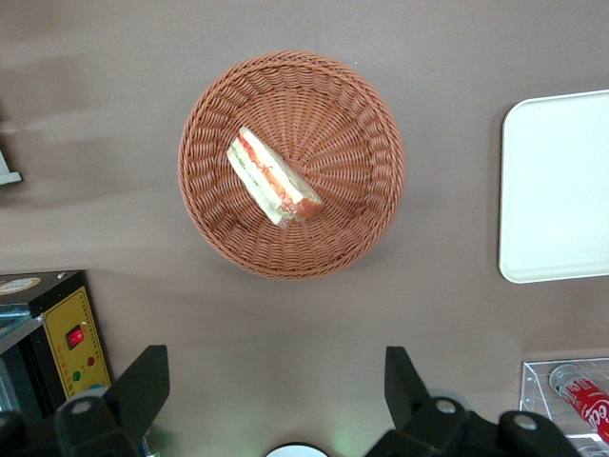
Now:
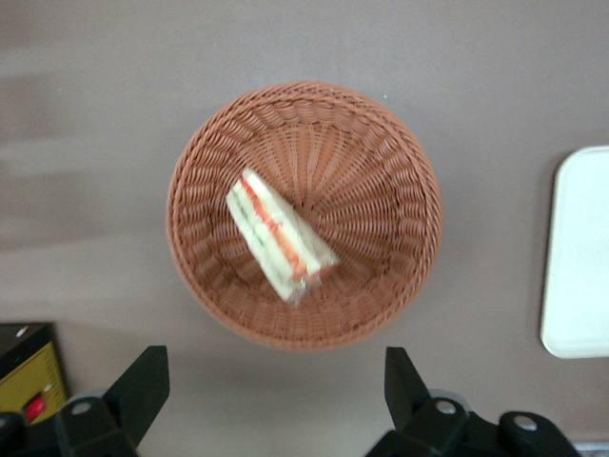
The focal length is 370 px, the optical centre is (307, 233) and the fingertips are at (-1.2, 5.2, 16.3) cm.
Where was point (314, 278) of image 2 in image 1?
[299, 207]
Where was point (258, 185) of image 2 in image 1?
[252, 138]
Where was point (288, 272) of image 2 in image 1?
[277, 202]
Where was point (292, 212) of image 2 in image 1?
[282, 162]
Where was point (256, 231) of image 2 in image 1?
[251, 175]
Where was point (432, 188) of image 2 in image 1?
[395, 135]
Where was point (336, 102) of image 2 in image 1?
[312, 66]
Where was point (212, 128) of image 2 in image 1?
[213, 92]
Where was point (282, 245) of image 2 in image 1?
[272, 182]
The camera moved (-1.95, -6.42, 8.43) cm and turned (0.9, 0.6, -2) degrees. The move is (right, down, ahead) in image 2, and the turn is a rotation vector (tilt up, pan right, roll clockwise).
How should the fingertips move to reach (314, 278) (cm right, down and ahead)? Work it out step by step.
In image 1: (299, 207)
Lens distortion: small
Without the rotation = (299, 207) rotated by (-0.9, -0.6, 2) degrees = (296, 212)
Disparity in y = 212 - 278 = -66 px
Pixels from centre = 212 - 233 = -21 px
Depth = (focal length * move down - pixels from centre * move ahead) / disparity = (370 * (-6.42) - (-21) * 8.43) / (-66) = (-2375.4 - (-177.03)) / (-66) = -2198.37 / (-66) = 33.3 cm
Right of the camera = (x - centre x) * depth / focal length = (314 - 307) * 33.3 / 370 = 0.6 cm
Down from the camera = (y - centre y) * depth / focal length = (278 - 233) * 33.3 / 370 = 4.0 cm
From the fingertips = (right, down, depth) - fingertips = (0.6, 4.0, 33.3) - (-1.2, 5.2, 16.3) = (1.8, -1.2, 17.0) cm
Between the fingers? no
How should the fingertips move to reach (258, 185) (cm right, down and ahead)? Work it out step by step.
In image 1: (252, 138)
Lens distortion: small
Without the rotation = (252, 138) rotated by (-0.9, -0.6, 2) degrees = (252, 142)
Disparity in y = 142 - 185 = -43 px
Pixels from centre = 142 - 233 = -91 px
Depth = (focal length * move down - pixels from centre * move ahead) / disparity = (370 * (-6.42) - (-91) * 8.43) / (-43) = (-2375.4 - (-767.13)) / (-43) = -1608.27 / (-43) = 37.4 cm
Right of the camera = (x - centre x) * depth / focal length = (258 - 307) * 37.4 / 370 = -5.0 cm
Down from the camera = (y - centre y) * depth / focal length = (185 - 233) * 37.4 / 370 = -4.9 cm
From the fingertips = (right, down, depth) - fingertips = (-5.0, -4.9, 37.4) - (-1.2, 5.2, 16.3) = (-3.8, -10.1, 21.1) cm
Between the fingers? no
